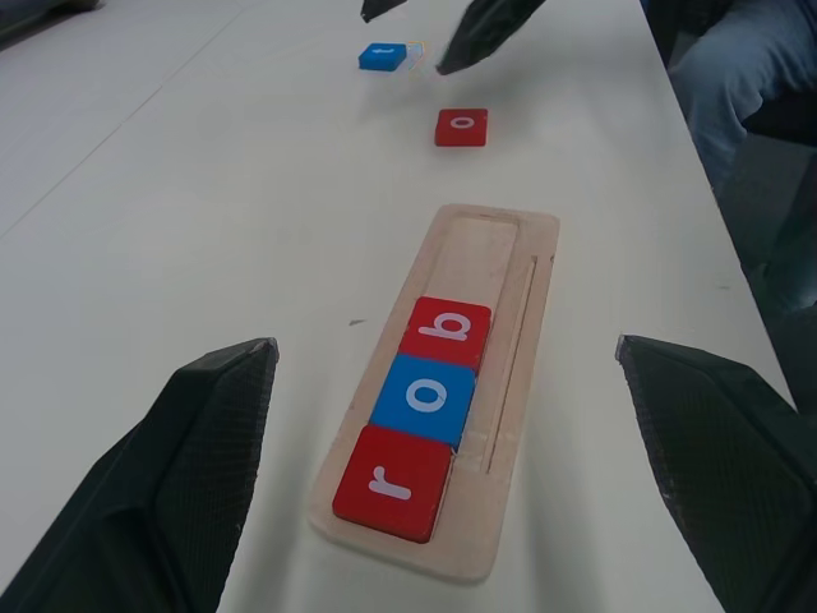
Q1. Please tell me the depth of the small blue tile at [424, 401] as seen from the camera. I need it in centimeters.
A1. 14.8 centimeters

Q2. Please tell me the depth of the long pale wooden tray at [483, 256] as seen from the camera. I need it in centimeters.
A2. 20.0 centimeters

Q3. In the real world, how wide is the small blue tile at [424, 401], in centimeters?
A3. 2.6 centimeters

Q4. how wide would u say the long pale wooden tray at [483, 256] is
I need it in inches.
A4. 2.0 inches

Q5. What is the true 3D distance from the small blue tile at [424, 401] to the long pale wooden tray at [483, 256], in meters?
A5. 0.075 meters

